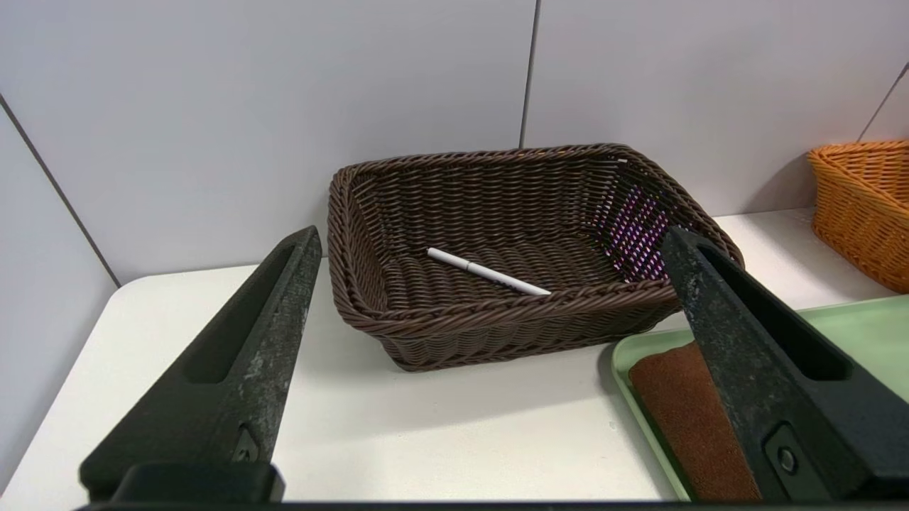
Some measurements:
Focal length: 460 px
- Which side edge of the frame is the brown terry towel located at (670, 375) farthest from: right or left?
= left
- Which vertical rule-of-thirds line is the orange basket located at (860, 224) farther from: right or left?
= left
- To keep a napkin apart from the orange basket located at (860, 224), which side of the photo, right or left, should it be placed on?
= left
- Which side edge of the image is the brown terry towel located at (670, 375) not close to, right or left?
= left
